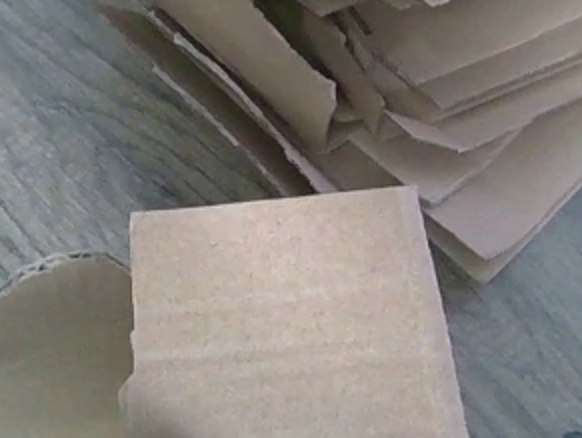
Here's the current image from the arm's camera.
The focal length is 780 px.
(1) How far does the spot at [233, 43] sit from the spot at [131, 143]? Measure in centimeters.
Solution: It's about 7.4 cm.
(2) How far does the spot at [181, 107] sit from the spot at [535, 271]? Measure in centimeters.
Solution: It's about 20.4 cm.
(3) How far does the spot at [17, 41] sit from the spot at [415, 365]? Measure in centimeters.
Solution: It's about 36.0 cm.
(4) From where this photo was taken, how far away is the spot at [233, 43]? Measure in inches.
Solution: Estimated at 15.1 in.
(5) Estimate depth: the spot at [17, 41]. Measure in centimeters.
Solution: It's about 41.7 cm away.
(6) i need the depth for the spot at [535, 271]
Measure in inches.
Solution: About 16.0 in.
